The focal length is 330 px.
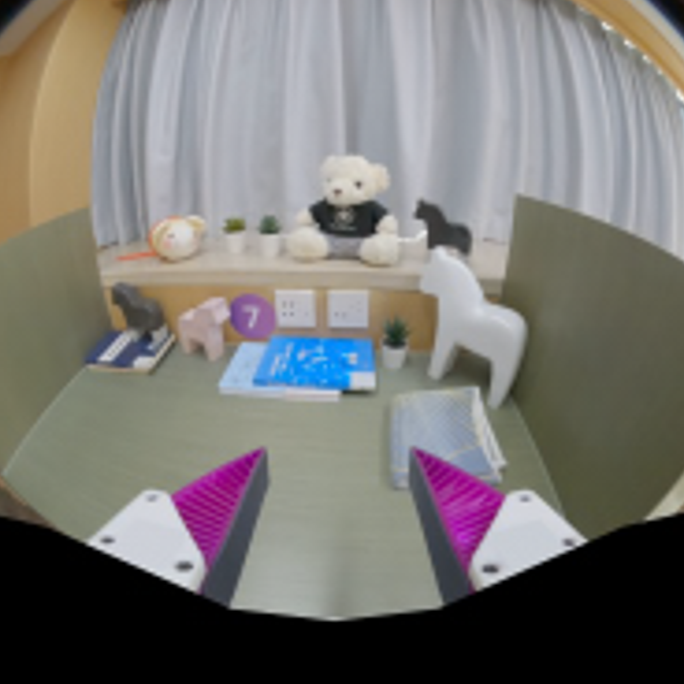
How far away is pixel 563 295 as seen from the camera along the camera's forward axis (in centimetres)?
42.6

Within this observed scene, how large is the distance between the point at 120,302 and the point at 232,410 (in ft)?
1.37

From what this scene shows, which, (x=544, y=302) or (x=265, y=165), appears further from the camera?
(x=265, y=165)

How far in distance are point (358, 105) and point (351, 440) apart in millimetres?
1028

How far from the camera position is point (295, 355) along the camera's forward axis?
705 mm

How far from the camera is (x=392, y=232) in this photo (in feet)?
2.23

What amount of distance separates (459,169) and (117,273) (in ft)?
3.78

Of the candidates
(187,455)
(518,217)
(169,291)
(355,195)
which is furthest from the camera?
(169,291)

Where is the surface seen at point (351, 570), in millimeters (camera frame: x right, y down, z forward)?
(13, 288, 333)

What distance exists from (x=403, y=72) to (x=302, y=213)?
0.62m

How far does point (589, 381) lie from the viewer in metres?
0.35

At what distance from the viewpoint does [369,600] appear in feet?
0.96

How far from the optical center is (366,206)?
2.253ft

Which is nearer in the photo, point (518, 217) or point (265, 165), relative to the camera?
point (518, 217)

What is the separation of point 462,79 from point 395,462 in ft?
3.96

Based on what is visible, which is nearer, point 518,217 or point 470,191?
point 518,217

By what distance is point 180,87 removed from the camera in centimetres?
74.6

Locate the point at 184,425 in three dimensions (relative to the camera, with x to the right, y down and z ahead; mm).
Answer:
(-291, 158, 540)

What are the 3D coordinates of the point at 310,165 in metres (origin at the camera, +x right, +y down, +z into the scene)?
(-0.099, -0.562, 0.928)

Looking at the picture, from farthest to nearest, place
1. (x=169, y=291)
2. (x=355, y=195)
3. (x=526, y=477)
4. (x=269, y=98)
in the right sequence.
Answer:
(x=269, y=98), (x=169, y=291), (x=355, y=195), (x=526, y=477)

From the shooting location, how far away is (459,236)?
2.228 ft

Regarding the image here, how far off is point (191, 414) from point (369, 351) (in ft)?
1.30

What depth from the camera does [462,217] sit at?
41.54 inches
